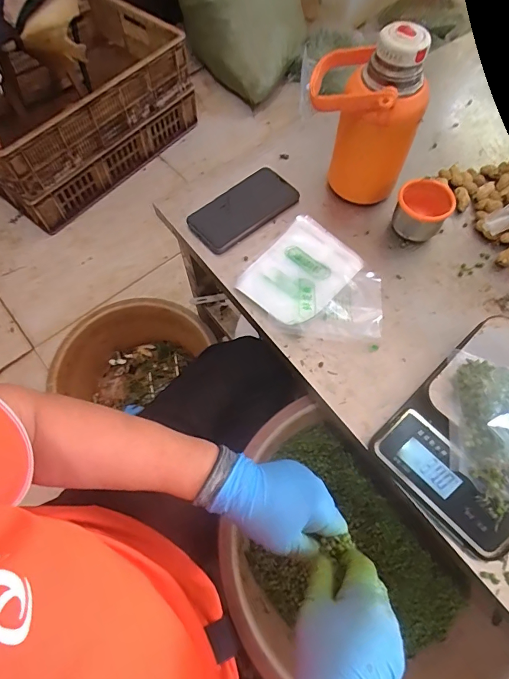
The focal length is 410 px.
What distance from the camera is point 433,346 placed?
0.496 meters

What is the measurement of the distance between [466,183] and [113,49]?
1.332m

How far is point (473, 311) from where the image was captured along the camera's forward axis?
519 mm

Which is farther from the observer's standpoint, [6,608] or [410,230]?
[410,230]

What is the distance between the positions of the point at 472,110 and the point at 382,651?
782 mm

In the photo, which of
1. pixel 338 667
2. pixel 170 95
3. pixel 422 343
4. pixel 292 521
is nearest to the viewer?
pixel 338 667

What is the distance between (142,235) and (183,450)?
0.937 m

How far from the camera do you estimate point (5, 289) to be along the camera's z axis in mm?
1118

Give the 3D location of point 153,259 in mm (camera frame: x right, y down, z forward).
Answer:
(-276, -220, 1138)

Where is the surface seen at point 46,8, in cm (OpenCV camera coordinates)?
(-44.1, -70.2, 87.9)

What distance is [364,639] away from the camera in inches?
11.61

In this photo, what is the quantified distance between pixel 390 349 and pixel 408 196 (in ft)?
0.691

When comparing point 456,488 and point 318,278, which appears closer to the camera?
point 456,488

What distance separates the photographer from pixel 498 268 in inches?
21.86

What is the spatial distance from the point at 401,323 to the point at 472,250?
6.47 inches

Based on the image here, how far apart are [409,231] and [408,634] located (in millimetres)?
532

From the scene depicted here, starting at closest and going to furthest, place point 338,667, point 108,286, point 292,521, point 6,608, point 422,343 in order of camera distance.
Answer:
point 6,608 → point 338,667 → point 292,521 → point 422,343 → point 108,286

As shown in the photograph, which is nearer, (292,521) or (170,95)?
(292,521)

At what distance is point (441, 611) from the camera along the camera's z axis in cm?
54.7

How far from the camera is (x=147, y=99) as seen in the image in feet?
3.901

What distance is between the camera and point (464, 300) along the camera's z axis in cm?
52.7

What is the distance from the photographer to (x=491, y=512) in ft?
1.272

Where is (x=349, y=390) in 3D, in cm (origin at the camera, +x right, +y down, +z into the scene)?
(10.8, 5.8, 47.5)
